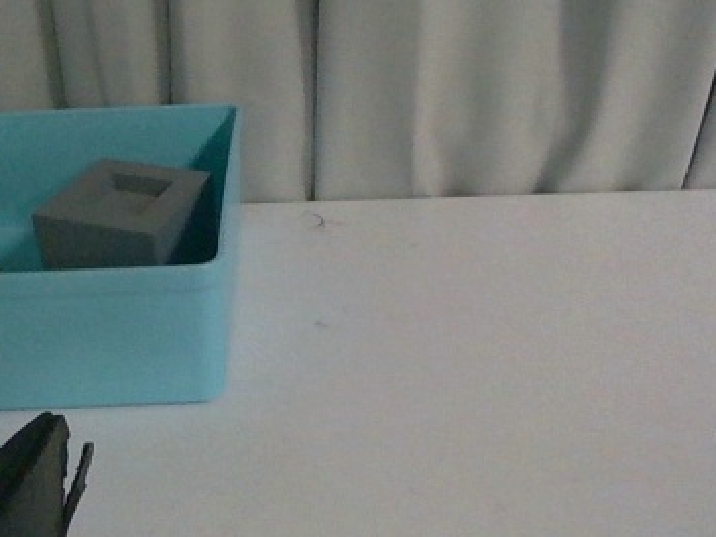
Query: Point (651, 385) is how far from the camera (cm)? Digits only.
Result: 51.8
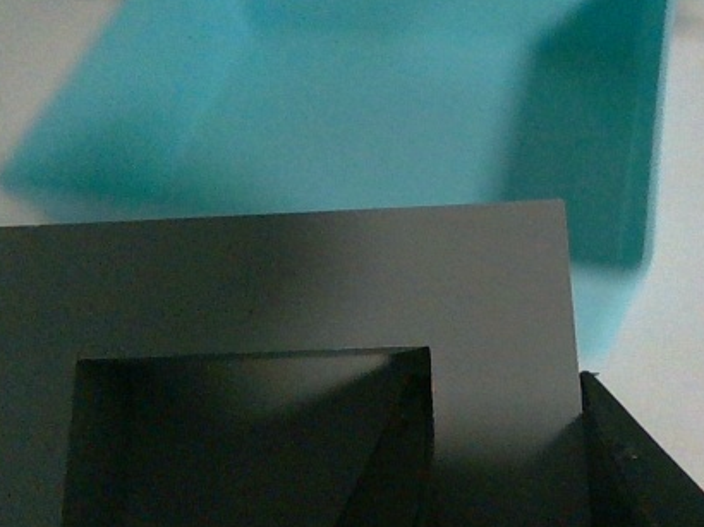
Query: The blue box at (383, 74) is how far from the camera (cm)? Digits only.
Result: 48.1
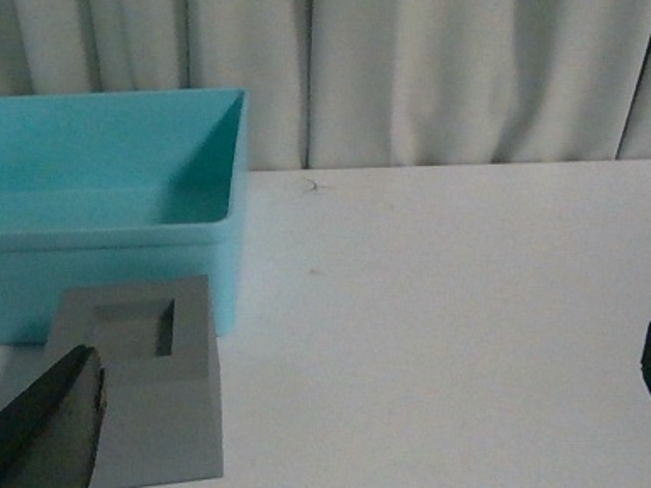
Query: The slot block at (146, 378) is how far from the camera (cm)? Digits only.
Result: 35.0
